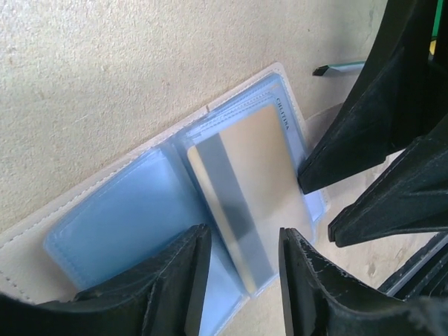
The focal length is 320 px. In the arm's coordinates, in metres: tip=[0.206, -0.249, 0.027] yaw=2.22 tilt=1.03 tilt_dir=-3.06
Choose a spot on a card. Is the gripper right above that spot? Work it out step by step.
Card: pixel (252, 175)
Spot straight below the gripper: (231, 230)
Error right in the picture ≈ 0.011 m
Error up in the picture ≈ 0.027 m
Picture right, in the arm's axes = (cos(yaw), sin(yaw)) = (cos(2.22), sin(2.22)) = (-0.605, 0.797)
Picture up, in the arm's axes = (-sin(yaw), cos(yaw)) = (-0.797, -0.605)
Move = error right × picture right + error up × picture up = 0.011 × (-0.605, 0.797) + 0.027 × (-0.797, -0.605) = (-0.028, -0.008) m
Goal = tip + move = (0.206, -0.249) + (-0.028, -0.008) = (0.178, -0.257) m
Distance to move = √((-0.028)² + (-0.008)²) = 0.029 m
Lined up (within 0.02 m)? 0.029 ≥ 0.02, so no
